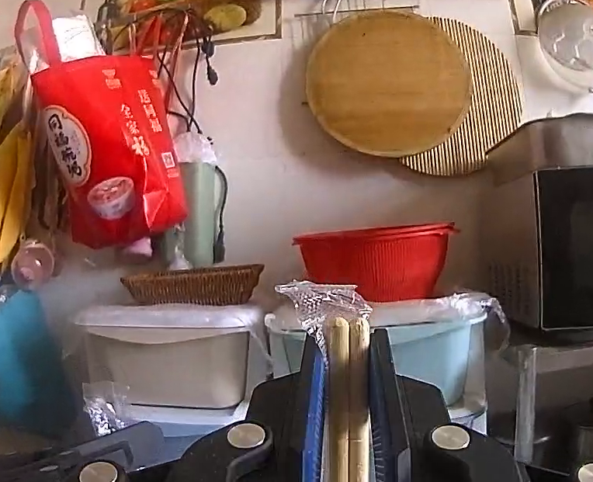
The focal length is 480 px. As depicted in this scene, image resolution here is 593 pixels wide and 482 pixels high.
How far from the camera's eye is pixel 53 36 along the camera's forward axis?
30.60 inches

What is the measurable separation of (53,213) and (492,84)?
110.8 centimetres

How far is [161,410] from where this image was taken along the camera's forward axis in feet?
2.511

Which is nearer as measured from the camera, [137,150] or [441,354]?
[441,354]

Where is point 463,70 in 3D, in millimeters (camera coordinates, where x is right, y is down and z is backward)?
(376, -391, -992)

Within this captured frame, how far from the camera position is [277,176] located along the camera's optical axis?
1.061 metres

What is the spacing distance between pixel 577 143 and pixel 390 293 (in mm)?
392

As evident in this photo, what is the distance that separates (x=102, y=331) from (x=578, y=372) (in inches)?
40.50

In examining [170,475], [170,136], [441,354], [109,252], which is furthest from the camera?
[109,252]

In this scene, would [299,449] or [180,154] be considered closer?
[299,449]

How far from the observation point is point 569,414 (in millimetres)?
895

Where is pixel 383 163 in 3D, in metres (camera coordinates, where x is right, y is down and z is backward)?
(0.192, -0.172, -1.034)

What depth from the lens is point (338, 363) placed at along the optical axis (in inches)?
4.34

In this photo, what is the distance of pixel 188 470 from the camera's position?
73 millimetres

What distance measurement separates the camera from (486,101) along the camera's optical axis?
992 mm

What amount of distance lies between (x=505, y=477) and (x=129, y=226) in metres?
0.934

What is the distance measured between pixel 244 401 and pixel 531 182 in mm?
593

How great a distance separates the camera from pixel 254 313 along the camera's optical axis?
0.768m

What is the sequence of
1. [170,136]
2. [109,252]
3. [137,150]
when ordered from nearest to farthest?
[137,150], [170,136], [109,252]

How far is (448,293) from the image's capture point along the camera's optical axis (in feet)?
3.242

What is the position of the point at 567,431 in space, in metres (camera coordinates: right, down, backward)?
(0.584, 0.429, -0.865)

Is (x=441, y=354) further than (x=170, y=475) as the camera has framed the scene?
Yes

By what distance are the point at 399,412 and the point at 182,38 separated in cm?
117.5
